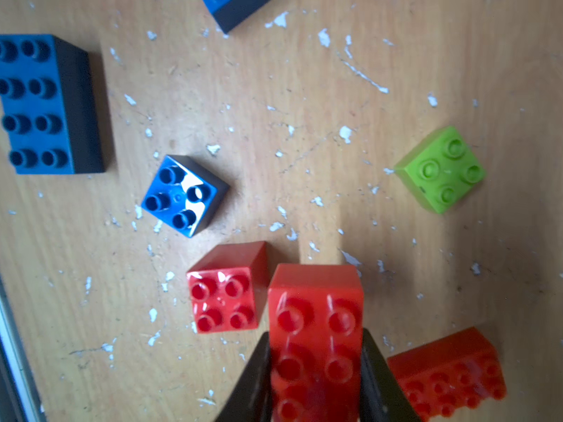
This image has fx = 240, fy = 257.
quick check: the red square brick near (222, 303) or the red oblong brick near (314, 292) closer to cam? the red oblong brick
Report the depth value at the spot at (500, 333). Measure in cm. 14.3cm
Order the spot at (323, 363) and the spot at (79, 189) by distance to the camera: which is closest? the spot at (323, 363)
From this vantage point, how far off is the spot at (231, 314)? Measure in cm. 11.6cm
farther from camera: the spot at (352, 232) or the spot at (378, 386)? the spot at (352, 232)
If you stretched a string from the red square brick near (222, 303) straight to the red oblong brick near (314, 292), how long would it be? Measure in cm. 6.1cm
